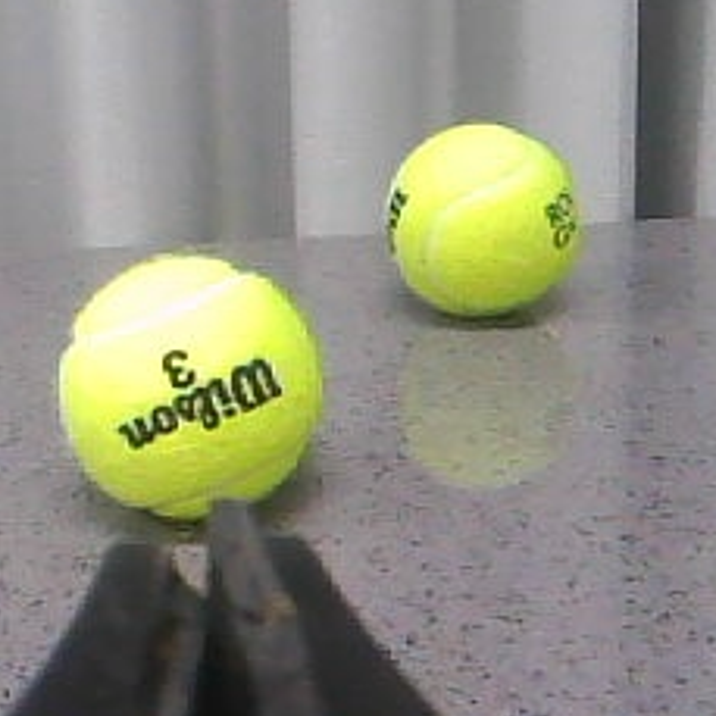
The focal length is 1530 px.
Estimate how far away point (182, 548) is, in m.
0.387
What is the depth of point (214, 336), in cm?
37.6
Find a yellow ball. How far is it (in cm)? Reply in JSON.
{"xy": [192, 361], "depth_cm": 37.2}
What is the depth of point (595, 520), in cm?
39.0
